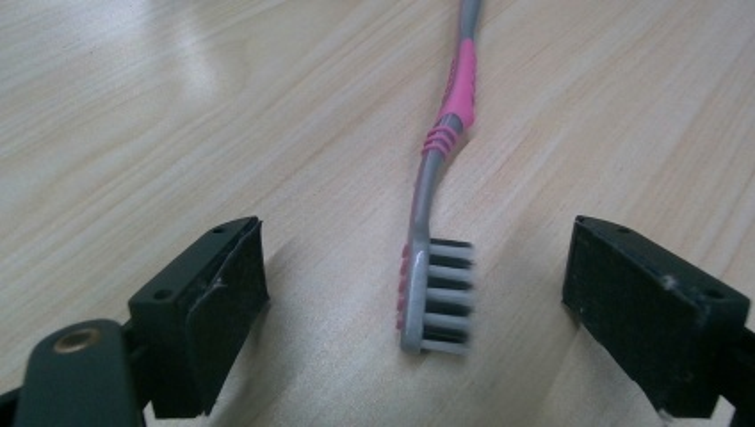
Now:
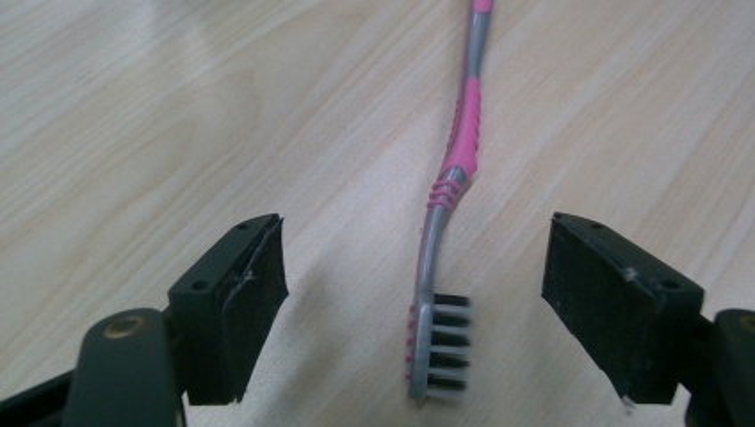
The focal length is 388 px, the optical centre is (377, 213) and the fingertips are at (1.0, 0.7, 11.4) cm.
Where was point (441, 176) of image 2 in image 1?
[437, 123]
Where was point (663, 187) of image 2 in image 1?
[671, 147]
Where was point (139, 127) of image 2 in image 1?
[122, 86]
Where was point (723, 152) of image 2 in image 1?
[729, 116]
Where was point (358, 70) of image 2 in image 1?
[352, 42]
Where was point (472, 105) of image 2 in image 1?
[468, 61]
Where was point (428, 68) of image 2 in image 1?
[422, 41]
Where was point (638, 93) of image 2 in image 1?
[634, 65]
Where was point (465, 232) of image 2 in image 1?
[465, 183]
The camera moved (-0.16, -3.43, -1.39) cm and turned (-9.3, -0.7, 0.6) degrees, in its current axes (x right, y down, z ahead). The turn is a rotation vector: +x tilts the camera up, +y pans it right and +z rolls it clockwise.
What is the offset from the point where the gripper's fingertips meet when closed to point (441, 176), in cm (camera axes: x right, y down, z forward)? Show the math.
In image 1: (437, 123)
Lens distortion: small
With the camera's turn undone = (437, 123) rotated by (9.3, 0.7, -0.6) degrees = (444, 52)
Parallax in y = 52 − 176 = -124 px
Pixels from centre = 52 − 213 = -161 px
Depth = (focal length × move down − pixels from centre × move ahead) ÷ parallax = (388 × (-3.43) − (-161) × (-1.39)) ÷ (-124) = (-1330.84 − 223.79) ÷ (-124) = -1554.63 ÷ (-124) = 12.5 cm
Right of the camera = (x − centre x) × depth ÷ focal length = (441 − 377) × 12.5 ÷ 388 = 2.1 cm
Down from the camera = (y − centre y) × depth ÷ focal length = (176 − 213) × 12.5 ÷ 388 = -1.2 cm
From the fingertips = (right, down, depth) − fingertips = (2.1, -1.2, 12.5) − (1.0, 0.7, 11.4) = (1.1, -1.9, 1.1) cm
Is that point where the fingertips would close? no
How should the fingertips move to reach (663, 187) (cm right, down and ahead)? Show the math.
In image 1: (671, 147)
Lens distortion: small
With the camera's turn undone = (671, 147) rotated by (9.3, 0.7, -0.6) degrees = (690, 75)
Parallax in y = 75 − 187 = -112 px
Pixels from centre = 75 − 213 = -138 px
Depth = (focal length × move down − pixels from centre × move ahead) ÷ parallax = (388 × (-3.43) − (-138) × (-1.39)) ÷ (-112) = (-1330.84 − 191.82) ÷ (-112) = -1522.66 ÷ (-112) = 13.6 cm
Right of the camera = (x − centre x) × depth ÷ focal length = (663 − 377) × 13.6 ÷ 388 = 10.0 cm
Down from the camera = (y − centre y) × depth ÷ focal length = (187 − 213) × 13.6 ÷ 388 = -0.9 cm
From the fingertips = (right, down, depth) − fingertips = (10.0, -0.9, 13.6) − (1.0, 0.7, 11.4) = (9.0, -1.6, 2.2) cm
Is that point where the fingertips would close? no
